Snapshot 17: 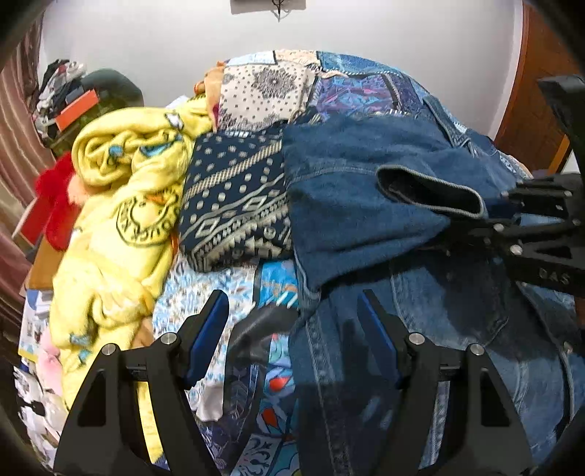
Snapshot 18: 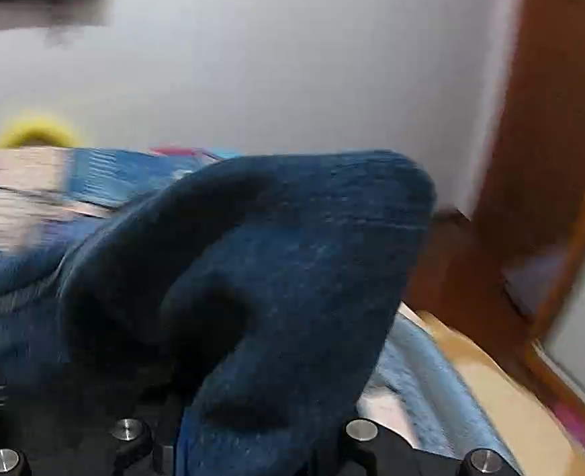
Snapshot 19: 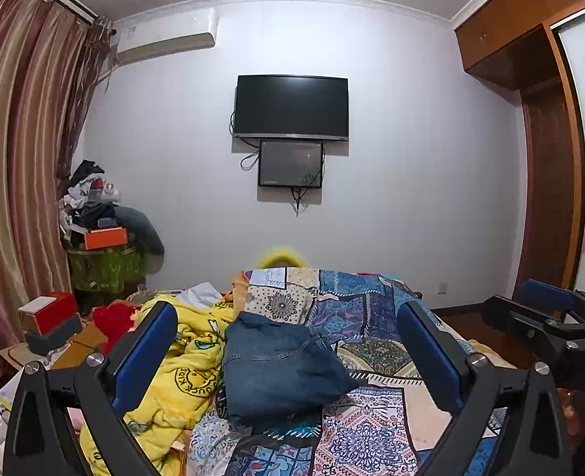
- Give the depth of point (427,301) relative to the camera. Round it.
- around 73 inches
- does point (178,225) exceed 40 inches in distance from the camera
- yes
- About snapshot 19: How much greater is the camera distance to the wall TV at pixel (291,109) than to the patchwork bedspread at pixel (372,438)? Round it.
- around 46 inches
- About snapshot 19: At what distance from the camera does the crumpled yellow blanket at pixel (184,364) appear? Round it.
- around 20 inches
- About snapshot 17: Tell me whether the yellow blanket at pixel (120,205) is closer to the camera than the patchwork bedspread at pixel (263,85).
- yes
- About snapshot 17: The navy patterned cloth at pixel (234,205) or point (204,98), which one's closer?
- the navy patterned cloth at pixel (234,205)
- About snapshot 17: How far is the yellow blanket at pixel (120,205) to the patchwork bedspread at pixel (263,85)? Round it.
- around 15 inches
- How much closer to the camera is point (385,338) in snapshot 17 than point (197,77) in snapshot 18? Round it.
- 49 inches
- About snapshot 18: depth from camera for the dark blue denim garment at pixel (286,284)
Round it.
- around 3 inches
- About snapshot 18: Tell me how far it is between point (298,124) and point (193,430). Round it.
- around 63 inches
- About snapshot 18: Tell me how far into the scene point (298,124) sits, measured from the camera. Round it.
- around 63 inches
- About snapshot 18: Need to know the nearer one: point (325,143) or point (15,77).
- point (15,77)
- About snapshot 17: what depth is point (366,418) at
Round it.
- around 4 inches
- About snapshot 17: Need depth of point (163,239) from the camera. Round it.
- around 9 inches
